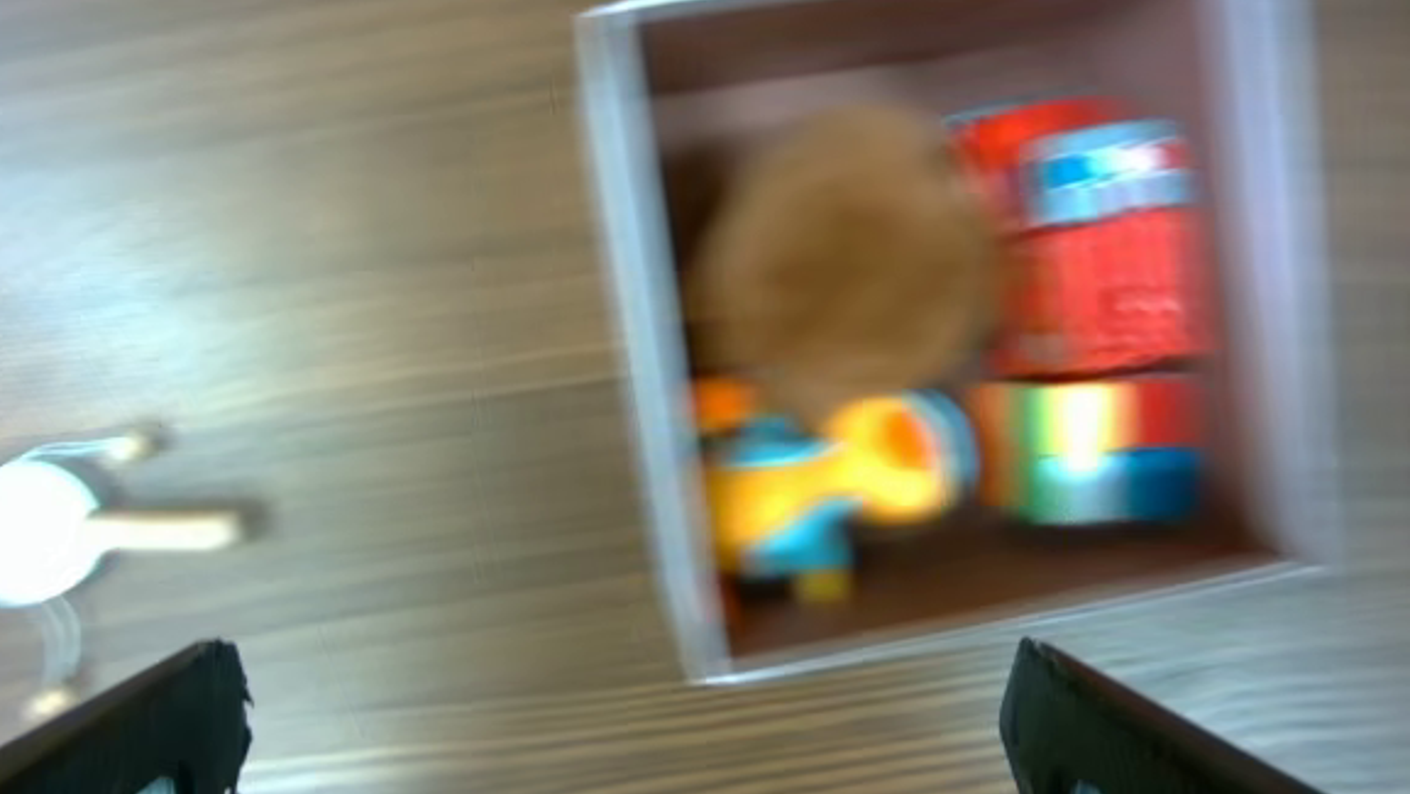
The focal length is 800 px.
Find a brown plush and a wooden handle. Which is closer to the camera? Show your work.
Brown plush: pixel (841, 274), depth ≈ 24.0 cm
Wooden handle: pixel (116, 531), depth ≈ 28.7 cm
Compare the depths: 24.0 < 28.7
Answer: brown plush
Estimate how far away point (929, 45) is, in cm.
28.9
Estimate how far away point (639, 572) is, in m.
0.318
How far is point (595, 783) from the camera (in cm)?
32.4
